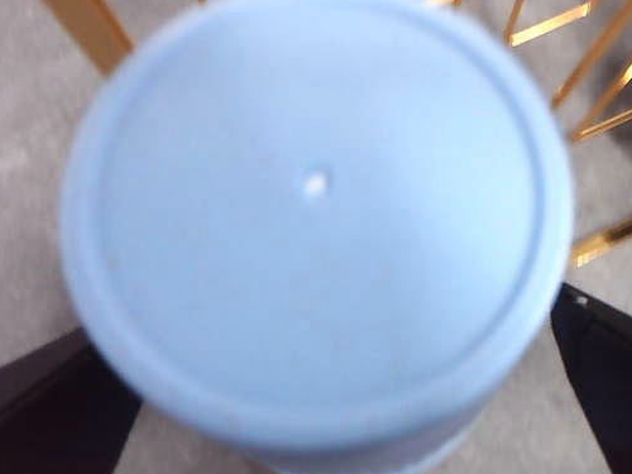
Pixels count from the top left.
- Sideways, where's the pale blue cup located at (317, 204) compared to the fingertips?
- Left 5 millimeters.
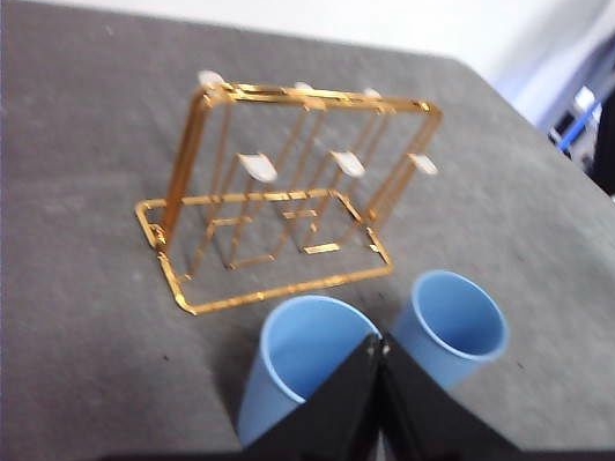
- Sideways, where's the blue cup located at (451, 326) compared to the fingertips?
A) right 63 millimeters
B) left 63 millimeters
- A
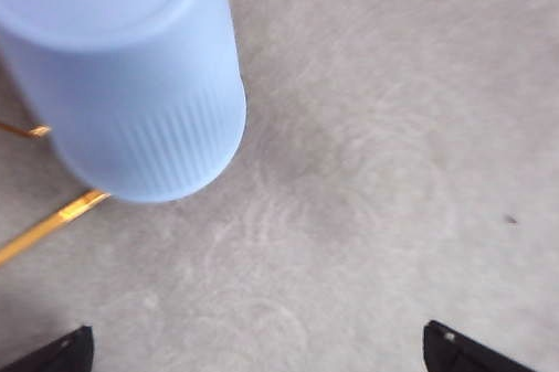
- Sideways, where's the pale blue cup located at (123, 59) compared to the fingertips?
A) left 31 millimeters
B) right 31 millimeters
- A
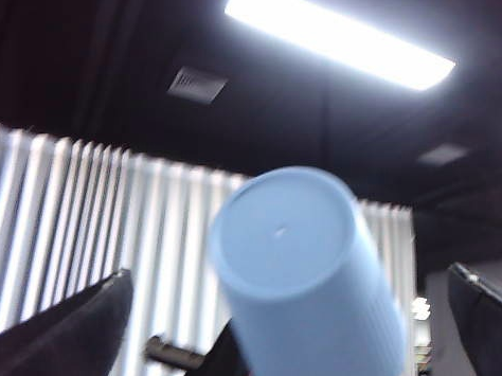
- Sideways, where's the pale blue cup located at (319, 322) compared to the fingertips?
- Right 9 millimeters.
